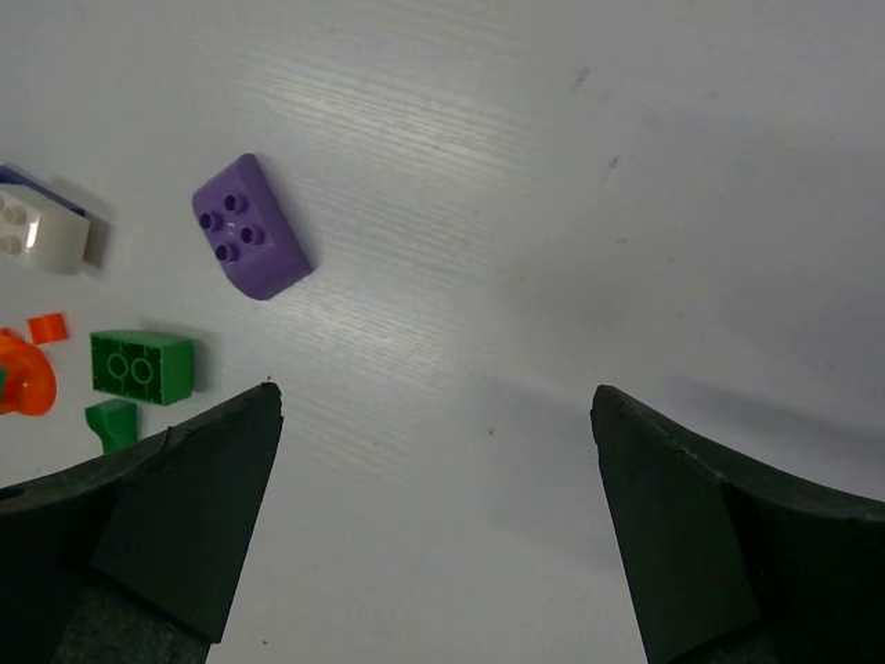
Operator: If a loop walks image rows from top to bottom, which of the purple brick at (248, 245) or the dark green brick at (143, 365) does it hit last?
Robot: The dark green brick
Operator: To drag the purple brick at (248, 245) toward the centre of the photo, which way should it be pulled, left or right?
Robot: Right
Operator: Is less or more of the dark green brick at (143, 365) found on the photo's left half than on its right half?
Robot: More
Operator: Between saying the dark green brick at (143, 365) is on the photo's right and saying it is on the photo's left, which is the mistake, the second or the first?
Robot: The first
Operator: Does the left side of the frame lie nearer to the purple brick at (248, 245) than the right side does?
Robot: Yes
